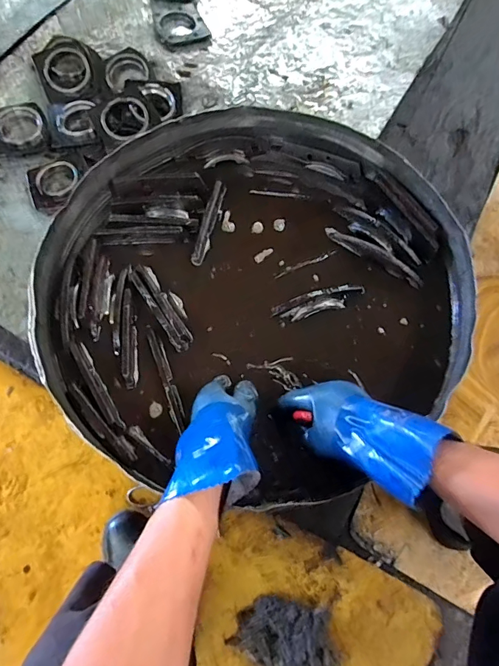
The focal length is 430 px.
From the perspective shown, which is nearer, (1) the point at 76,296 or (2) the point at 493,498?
(2) the point at 493,498

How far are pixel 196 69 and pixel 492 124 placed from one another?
0.86 metres

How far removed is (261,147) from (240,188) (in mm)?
82

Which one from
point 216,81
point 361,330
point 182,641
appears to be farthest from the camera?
point 216,81

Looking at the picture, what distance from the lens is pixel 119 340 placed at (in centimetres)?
58.9

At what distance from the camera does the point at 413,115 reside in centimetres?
117.8

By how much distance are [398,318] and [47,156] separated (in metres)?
1.02

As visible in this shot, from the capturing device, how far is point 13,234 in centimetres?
102.5

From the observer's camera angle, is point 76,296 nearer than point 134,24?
Yes

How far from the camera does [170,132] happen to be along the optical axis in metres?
0.66

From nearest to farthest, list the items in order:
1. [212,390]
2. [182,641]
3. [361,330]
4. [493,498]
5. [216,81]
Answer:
1. [182,641]
2. [493,498]
3. [212,390]
4. [361,330]
5. [216,81]

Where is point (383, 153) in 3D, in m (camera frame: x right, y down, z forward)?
(0.199, -0.267, 0.636)

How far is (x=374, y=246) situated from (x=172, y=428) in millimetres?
388

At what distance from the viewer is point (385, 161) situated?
0.64 metres

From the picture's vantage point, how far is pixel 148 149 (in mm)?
666

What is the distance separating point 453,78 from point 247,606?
1445mm

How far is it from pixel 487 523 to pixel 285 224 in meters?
0.46

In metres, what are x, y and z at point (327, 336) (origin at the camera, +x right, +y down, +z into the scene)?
(0.108, 0.006, 0.595)

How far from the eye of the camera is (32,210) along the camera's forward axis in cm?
105.4

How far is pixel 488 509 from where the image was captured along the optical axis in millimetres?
373

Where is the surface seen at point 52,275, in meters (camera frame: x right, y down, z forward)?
(-0.279, -0.081, 0.601)

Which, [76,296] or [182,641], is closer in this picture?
[182,641]

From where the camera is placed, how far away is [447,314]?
611mm
